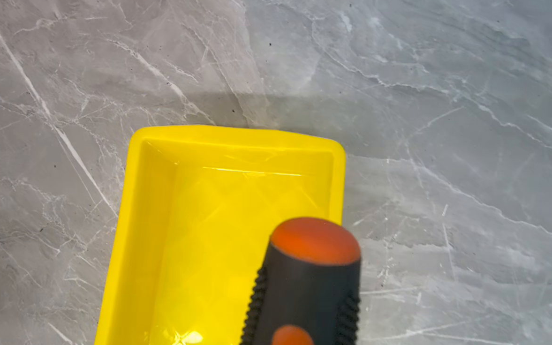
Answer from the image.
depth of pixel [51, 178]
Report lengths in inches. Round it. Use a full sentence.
From the lens, pixel [51, 178] is about 14 in away.
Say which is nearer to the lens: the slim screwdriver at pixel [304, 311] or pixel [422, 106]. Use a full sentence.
For the slim screwdriver at pixel [304, 311] versus pixel [422, 106], closer to the camera is the slim screwdriver at pixel [304, 311].
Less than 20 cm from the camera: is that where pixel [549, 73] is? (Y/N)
N
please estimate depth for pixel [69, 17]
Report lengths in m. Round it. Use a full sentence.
From the lens, pixel [69, 17] is about 0.41 m away.
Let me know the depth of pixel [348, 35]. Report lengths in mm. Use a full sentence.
The estimated depth of pixel [348, 35] from the camera is 358 mm.
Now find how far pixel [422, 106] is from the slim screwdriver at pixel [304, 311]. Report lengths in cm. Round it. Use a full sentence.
Measured in 3D, the distance from the slim screwdriver at pixel [304, 311] to pixel [422, 106] is 31 cm.
